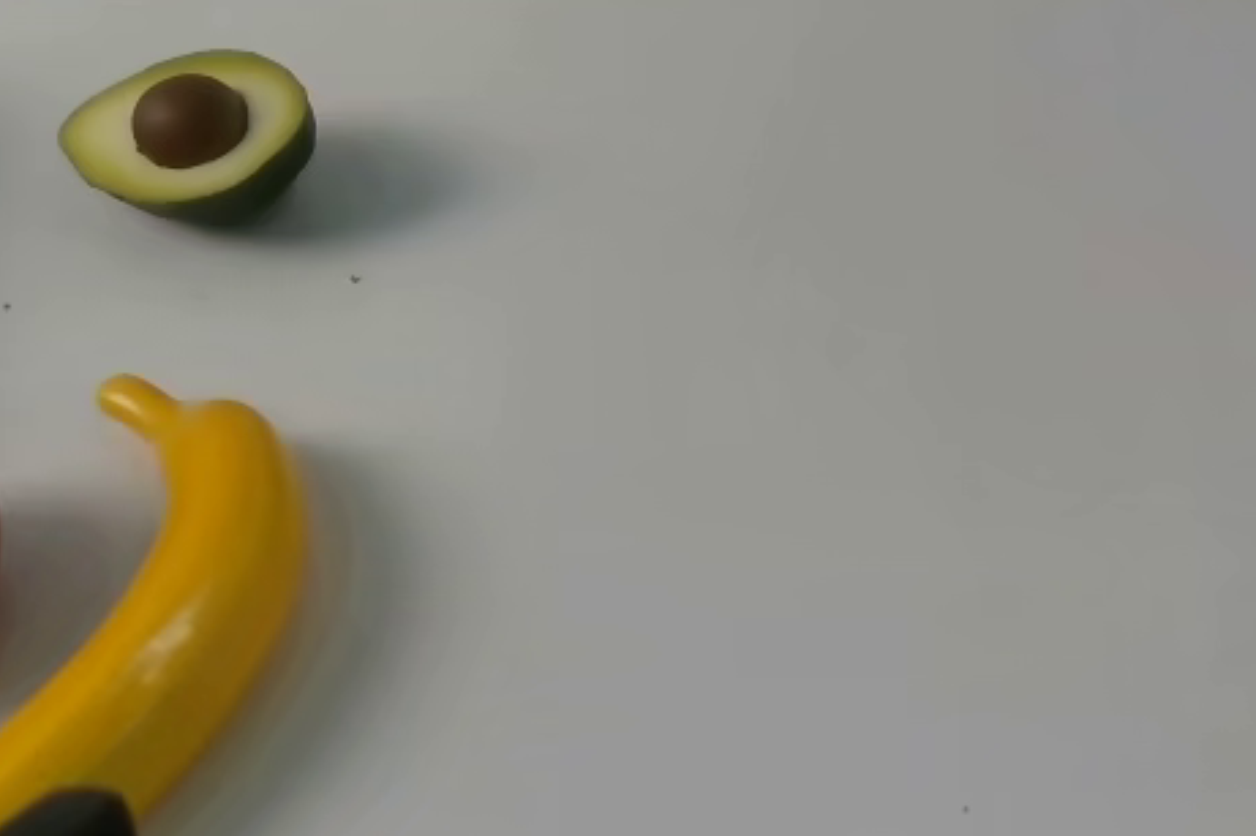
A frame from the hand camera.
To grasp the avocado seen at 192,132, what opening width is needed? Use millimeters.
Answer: 81 mm
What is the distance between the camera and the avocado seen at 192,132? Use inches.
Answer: 20.7 in
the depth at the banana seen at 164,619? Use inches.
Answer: 16.2 in
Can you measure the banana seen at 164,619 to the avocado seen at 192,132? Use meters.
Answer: 0.183 m
